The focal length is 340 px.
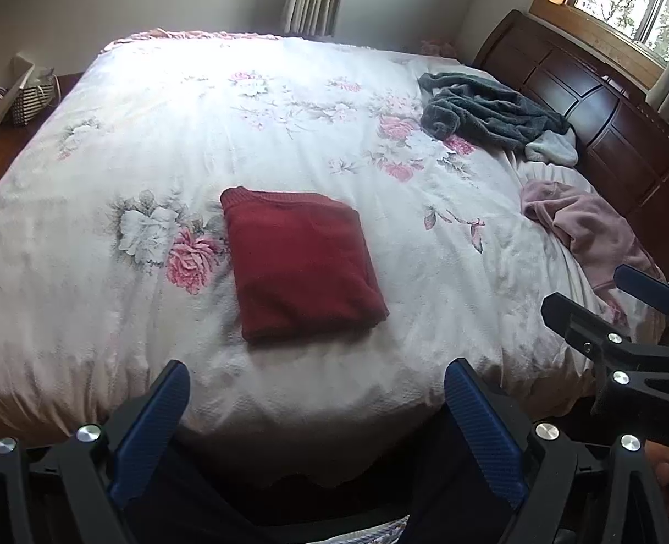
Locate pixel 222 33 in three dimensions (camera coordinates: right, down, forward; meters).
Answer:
(-0.530, -1.166, 1.276)

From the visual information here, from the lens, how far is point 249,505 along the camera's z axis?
2.200ft

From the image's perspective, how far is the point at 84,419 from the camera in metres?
0.355

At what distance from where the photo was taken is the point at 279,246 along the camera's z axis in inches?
21.92

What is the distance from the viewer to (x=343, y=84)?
1160 millimetres

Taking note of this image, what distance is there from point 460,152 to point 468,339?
683 mm

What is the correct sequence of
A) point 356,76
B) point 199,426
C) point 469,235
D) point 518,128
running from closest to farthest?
point 199,426 → point 469,235 → point 518,128 → point 356,76

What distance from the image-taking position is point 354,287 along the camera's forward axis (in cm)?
54.6

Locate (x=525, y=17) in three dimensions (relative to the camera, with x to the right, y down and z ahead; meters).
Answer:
(1.150, -1.465, 1.298)

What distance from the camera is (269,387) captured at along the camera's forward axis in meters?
0.454

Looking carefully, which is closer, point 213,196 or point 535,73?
point 213,196

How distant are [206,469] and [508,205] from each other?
0.997 m

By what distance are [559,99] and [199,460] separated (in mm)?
1863

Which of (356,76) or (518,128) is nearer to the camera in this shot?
(518,128)

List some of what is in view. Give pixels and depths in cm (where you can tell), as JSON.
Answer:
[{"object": "wide bed", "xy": [42, 312], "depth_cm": 39.1}, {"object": "dark red garment", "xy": [299, 262], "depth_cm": 54.7}, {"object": "dark wooden headboard", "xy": [636, 135]}, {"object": "crumpled pink garment", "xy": [586, 228], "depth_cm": 77.1}, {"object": "crumpled grey garment", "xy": [487, 113], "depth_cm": 106.6}]

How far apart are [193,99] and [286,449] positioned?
101.4 cm

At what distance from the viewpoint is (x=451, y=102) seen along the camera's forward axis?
1.069 meters

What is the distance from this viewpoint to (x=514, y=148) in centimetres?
105.8
